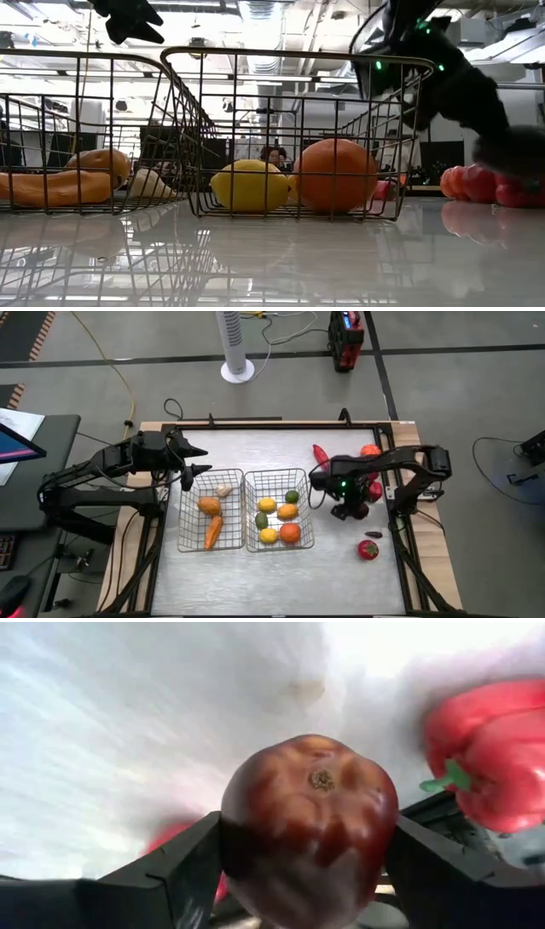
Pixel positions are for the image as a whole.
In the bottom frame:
Q1. Compare the dark red round fruit at (308,827) with the red pepper at (489,750): which one is closer to the camera?
A1. dark red round fruit

Q2. Compare the point at (229,800) with the point at (514,643): which one is closer to the camera?
A2. point at (229,800)

Q3. Compare the point at (507,769) with the point at (396,775): which one is closer to the camera?
A3. point at (507,769)

Q4. Could you check if the point at (280,670) is closer to the camera than 6 cm?
A4. no

Q5. In this picture, how far from the camera is the point at (197,682) (cm)?
A5. 13.9

Q6. From the camera's point of view, is the point at (474,726) more than 6 cm away?
A6. yes

Q7. I need the actual distance from the dark red round fruit at (308,827) to the red pepper at (489,750), not the on-screen one. In cm, please.
A7. 10.2

